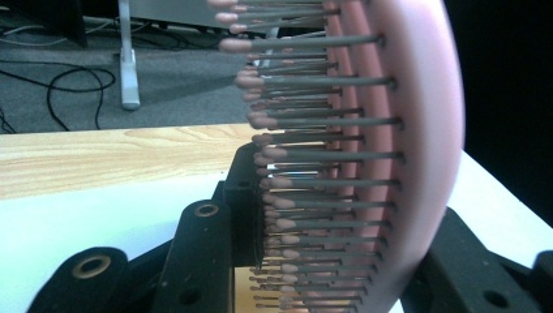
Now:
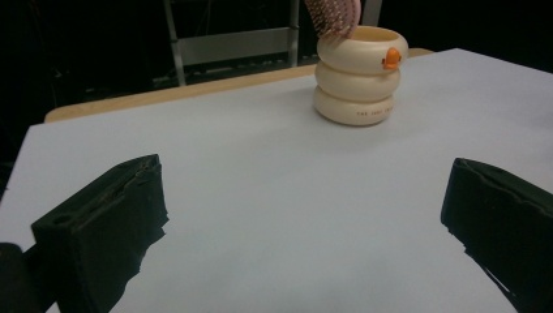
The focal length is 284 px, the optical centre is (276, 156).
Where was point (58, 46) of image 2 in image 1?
out of view
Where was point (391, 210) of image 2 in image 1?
out of view
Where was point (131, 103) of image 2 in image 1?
out of view
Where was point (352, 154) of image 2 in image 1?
out of view
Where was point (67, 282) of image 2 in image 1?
on the gripper
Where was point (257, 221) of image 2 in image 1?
out of view
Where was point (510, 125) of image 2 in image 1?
out of view
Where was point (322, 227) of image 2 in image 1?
out of view
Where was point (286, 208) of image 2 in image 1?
out of view
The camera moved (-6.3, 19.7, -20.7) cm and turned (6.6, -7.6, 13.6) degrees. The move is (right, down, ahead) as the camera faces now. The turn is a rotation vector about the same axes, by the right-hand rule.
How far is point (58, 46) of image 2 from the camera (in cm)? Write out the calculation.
Same point in image 1: out of view, so can't triangulate
Depth ~ 155.1 cm
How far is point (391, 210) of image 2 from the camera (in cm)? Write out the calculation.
Same point in image 1: out of view, so can't triangulate
Depth ~ 23.7 cm
